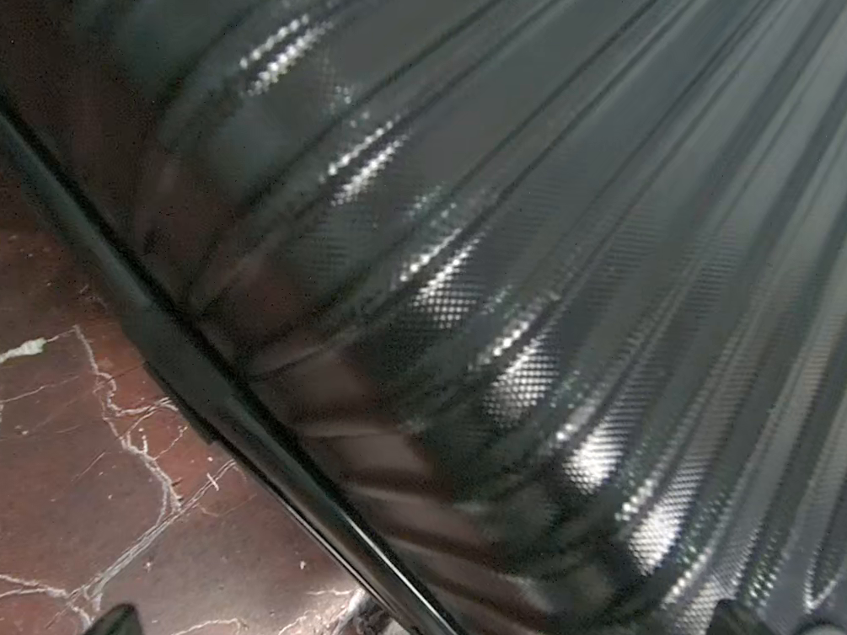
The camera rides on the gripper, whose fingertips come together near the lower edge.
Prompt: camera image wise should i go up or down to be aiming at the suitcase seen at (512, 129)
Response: Up.

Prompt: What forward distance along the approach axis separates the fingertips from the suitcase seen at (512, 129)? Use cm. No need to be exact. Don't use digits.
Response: Five centimetres.

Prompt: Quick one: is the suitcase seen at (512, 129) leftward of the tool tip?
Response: No.

